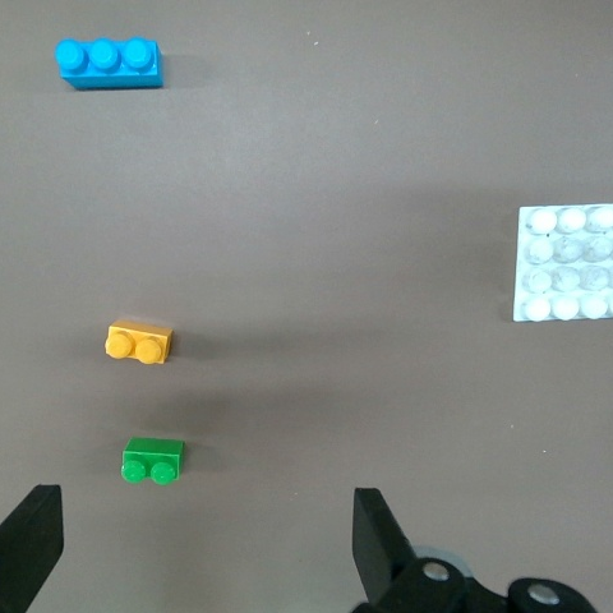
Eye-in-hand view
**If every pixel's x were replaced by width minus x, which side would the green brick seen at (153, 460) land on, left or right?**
Right.

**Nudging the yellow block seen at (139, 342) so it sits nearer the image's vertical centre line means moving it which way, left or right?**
Right.

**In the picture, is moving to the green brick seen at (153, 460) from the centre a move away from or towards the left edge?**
Towards.

